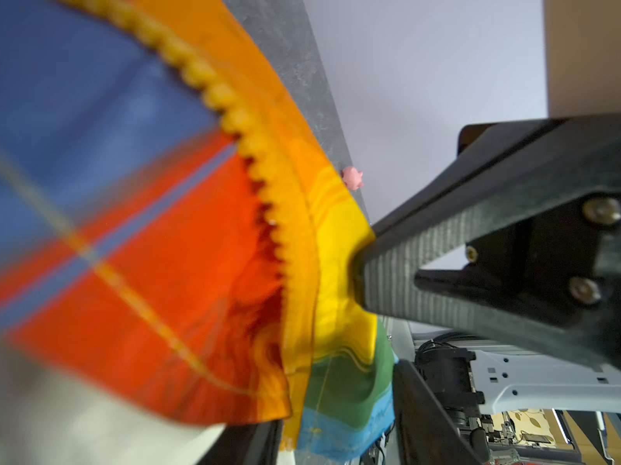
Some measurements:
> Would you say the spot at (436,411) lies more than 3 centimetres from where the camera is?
Yes
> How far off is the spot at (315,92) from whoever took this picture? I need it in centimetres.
Around 41 centimetres
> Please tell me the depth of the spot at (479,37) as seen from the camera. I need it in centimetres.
Around 41 centimetres
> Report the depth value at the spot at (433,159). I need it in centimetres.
Around 50 centimetres
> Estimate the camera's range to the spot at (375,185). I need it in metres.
Around 0.55 metres
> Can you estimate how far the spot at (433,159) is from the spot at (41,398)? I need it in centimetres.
Around 56 centimetres
